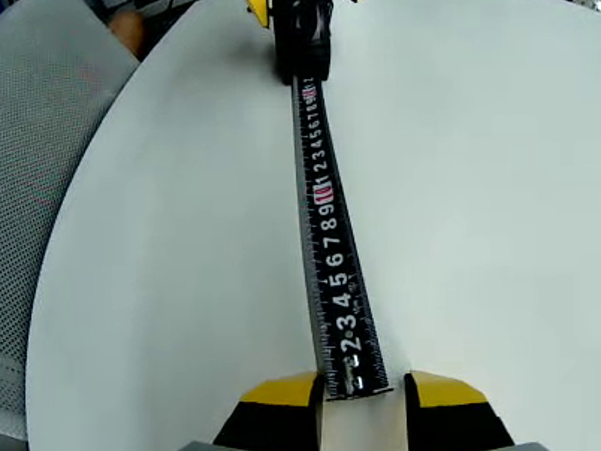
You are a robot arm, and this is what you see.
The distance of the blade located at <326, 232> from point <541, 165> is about 159 mm.
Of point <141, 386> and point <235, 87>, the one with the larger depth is point <235, 87>.
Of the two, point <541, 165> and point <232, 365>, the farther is point <541, 165>.
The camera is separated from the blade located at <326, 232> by 151 mm.
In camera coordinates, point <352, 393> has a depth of 105 mm.
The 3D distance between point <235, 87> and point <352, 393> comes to 254 mm.
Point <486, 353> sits 119 mm from the camera.
